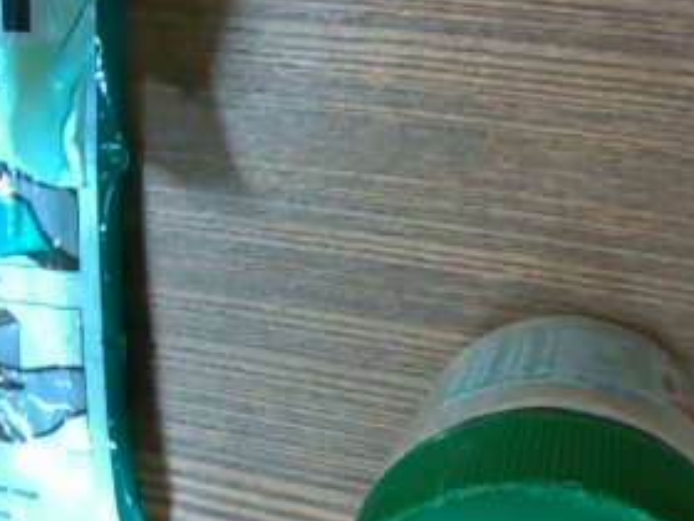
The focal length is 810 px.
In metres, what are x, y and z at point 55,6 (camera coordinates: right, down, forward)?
(-0.055, -0.048, 0.161)

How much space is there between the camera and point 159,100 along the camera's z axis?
19.5cm

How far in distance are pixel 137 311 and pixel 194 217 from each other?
0.030m

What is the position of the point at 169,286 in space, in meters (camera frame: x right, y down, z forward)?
(-0.043, 0.007, 0.204)

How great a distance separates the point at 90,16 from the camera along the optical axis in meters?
0.170

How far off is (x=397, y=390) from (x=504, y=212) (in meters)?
0.050

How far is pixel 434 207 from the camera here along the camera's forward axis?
179 millimetres

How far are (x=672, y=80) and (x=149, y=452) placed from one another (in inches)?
6.21

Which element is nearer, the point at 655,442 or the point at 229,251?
the point at 655,442

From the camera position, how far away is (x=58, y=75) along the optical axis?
0.166 metres

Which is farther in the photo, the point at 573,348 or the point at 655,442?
the point at 573,348

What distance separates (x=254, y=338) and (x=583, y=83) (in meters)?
0.097

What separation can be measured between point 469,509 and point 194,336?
11.9 centimetres

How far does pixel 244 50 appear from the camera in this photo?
0.186 m

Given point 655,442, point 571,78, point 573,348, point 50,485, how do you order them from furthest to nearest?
point 50,485 > point 571,78 > point 573,348 > point 655,442

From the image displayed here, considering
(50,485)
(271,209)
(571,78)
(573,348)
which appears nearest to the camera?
(573,348)

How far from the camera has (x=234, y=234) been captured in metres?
0.196

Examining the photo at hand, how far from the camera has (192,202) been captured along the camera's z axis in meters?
0.198

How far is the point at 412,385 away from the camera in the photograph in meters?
0.189

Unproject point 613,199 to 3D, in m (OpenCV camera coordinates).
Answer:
(0.057, -0.013, 0.167)

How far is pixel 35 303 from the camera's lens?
20.1cm

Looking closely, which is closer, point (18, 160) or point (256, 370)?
point (18, 160)

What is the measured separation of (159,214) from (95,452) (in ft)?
0.206
